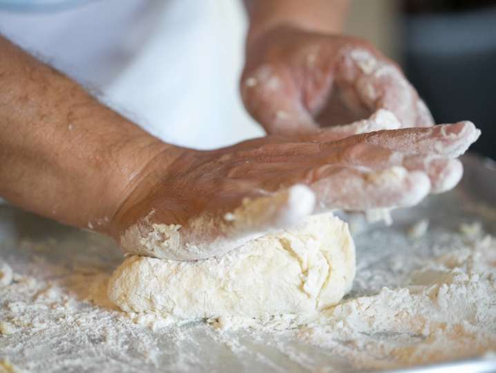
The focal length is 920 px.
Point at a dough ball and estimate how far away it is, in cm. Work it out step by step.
Pixel: (245, 276)
Edge pixels: (110, 297), (353, 259)
Size in the image = √((353 − 110)² + (297 − 259)²) = 246 px
Actual size ≈ 11.5 cm
Distance = focal length × actual size / size in the image = 920 × 11.5 / 246 = 43.0 cm
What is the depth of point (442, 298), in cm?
42.4
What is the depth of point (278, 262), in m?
0.433
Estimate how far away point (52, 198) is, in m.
0.467
